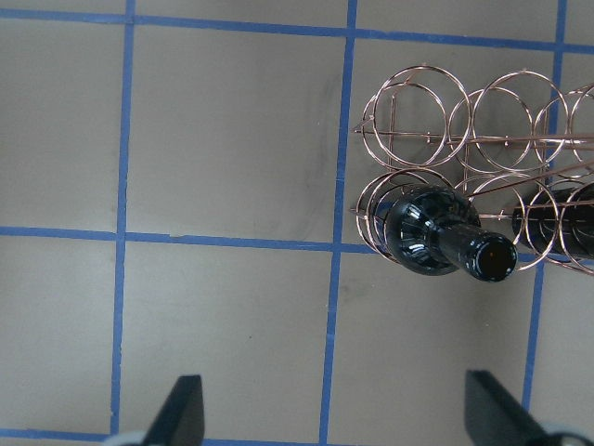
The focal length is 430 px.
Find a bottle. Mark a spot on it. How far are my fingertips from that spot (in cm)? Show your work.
Where the fingertips would meet: pixel (330, 380), depth ~ 16.0 cm
Bottle: pixel (430, 225), depth ~ 30.8 cm
Forward = object depth - fingertip depth = 30.8 - 16.0 = 14.8 cm
Right of the fingertips ~ 8.2 cm
Down from the fingertips ~ -5.7 cm
Distance = sqrt(forward**2 + right**2 + down**2) = sqrt(14.8**2 + 8.2**2 + (-5.7)**2) = 17.9 cm
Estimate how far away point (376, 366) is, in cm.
50.5
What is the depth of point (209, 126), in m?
0.478
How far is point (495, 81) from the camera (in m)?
0.464
